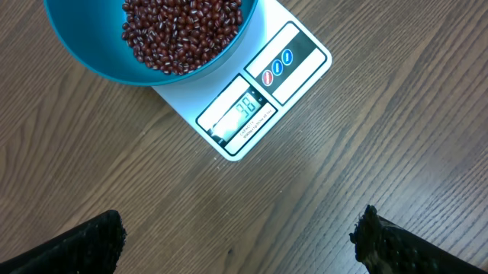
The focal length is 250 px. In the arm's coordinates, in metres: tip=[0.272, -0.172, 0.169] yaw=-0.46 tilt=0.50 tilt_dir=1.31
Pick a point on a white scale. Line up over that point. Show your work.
White scale: at (232, 103)
Spot straight below the gripper: (261, 173)
Offset right in the picture ~ -0.029 m
Offset up in the picture ~ 0.074 m
Picture right, in the arm's axes = (cos(yaw), sin(yaw)) = (cos(-0.46), sin(-0.46)) = (0.896, -0.444)
Picture up, in the arm's axes = (-sin(yaw), cos(yaw)) = (0.444, 0.896)
Move = offset right * picture right + offset up * picture up = -0.029 * (0.896, -0.444) + 0.074 * (0.444, 0.896) = (0.007, 0.079) m
Goal = tip + move = (0.272, -0.172) + (0.007, 0.079) = (0.279, -0.093) m
Distance to move = sqrt(0.007**2 + 0.079**2) = 0.079 m
Lined up already (within 0.02 m)? 0.079 >= 0.02, so no
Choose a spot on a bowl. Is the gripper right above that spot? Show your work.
Bowl: at (87, 20)
Spot straight below the gripper: (261, 173)
Offset right in the picture ~ -0.151 m
Offset up in the picture ~ 0.138 m
Picture right, in the arm's axes = (cos(yaw), sin(yaw)) = (cos(-0.46), sin(-0.46)) = (0.896, -0.444)
Picture up, in the arm's axes = (-sin(yaw), cos(yaw)) = (0.444, 0.896)
Move = offset right * picture right + offset up * picture up = -0.151 * (0.896, -0.444) + 0.138 * (0.444, 0.896) = (-0.074, 0.191) m
Goal = tip + move = (0.272, -0.172) + (-0.074, 0.191) = (0.198, 0.019) m
Distance to move = sqrt((-0.074)**2 + 0.191**2) = 0.205 m
Lined up (within 0.02 m)? 0.205 >= 0.02, so no
